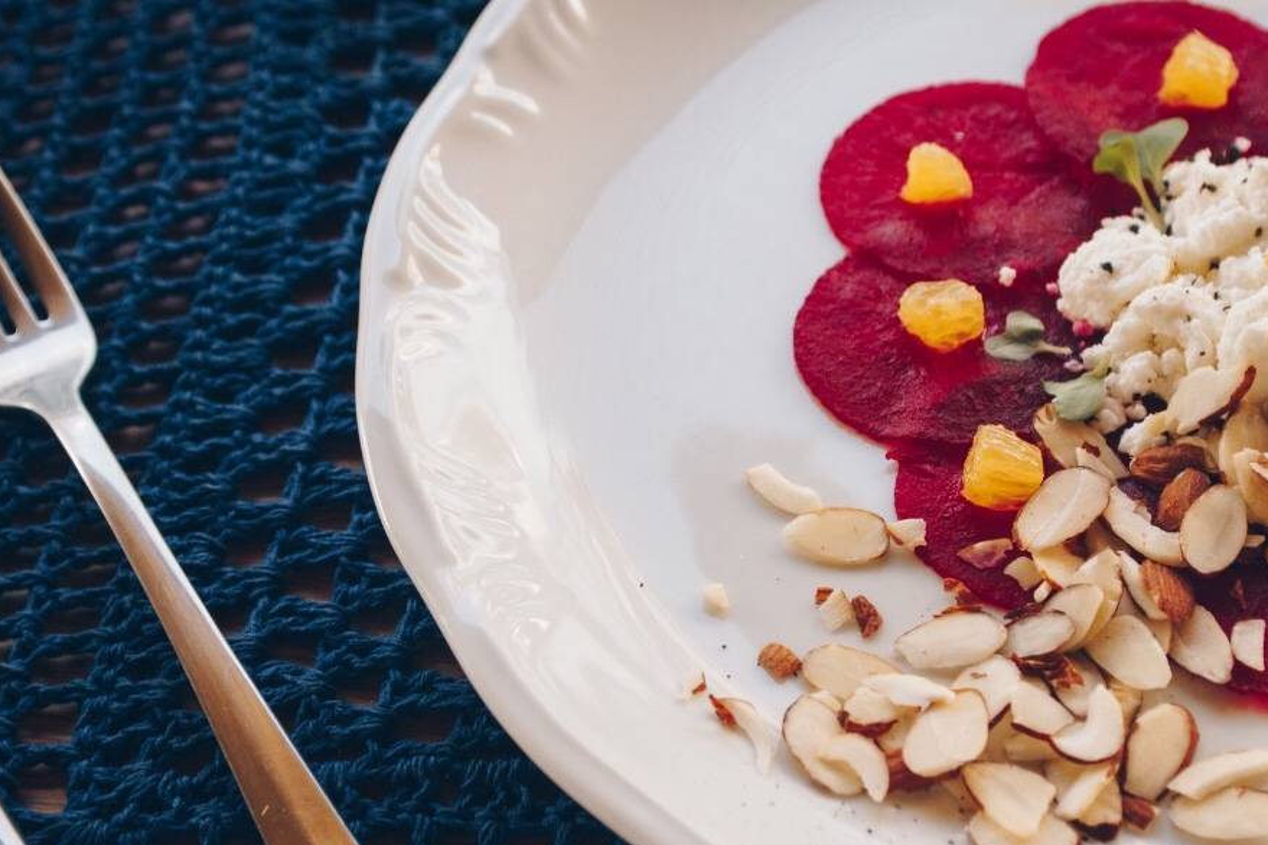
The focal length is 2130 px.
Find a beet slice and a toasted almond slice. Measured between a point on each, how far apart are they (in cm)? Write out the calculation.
Beet slice: at (975, 224), depth ≈ 37.0 cm
Toasted almond slice: at (1235, 813), depth ≈ 29.6 cm
Offset across the image ≈ 9.7 cm
Depth offset = 37.0 - 29.6 = 7.4 cm
Total distance = sqrt(offset across the image^2 + depth offset^2) = sqrt(9.7^2 + 7.4^2) = 12.2 cm
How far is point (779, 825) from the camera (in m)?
0.297
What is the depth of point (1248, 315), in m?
0.326
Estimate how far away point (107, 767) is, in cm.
32.2
